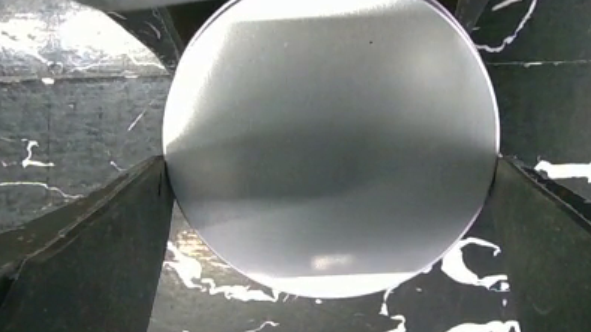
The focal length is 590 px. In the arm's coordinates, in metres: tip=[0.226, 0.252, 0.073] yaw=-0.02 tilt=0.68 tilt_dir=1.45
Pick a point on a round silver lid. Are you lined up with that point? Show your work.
Round silver lid: pixel (329, 129)
Going straight down, the gripper lands at: (331, 170)
Gap right in the image ≈ -0.001 m
Gap up in the image ≈ 0.012 m
Image right, in the arm's axes = (cos(yaw), sin(yaw)) = (cos(-0.02), sin(-0.02)) = (1.000, -0.020)
Image up, in the arm's axes = (-sin(yaw), cos(yaw)) = (0.020, 1.000)
Move = gap right × image right + gap up × image up = -0.001 × (1.000, -0.020) + 0.012 × (0.020, 1.000) = (-0.001, 0.012) m
Target = tip + move = (0.226, 0.252) + (-0.001, 0.012) = (0.225, 0.264) m
Length of the move = √((-0.001)² + 0.012²) = 0.012 m
Lined up (within 0.02 m)? 0.012 < 0.02, so yes
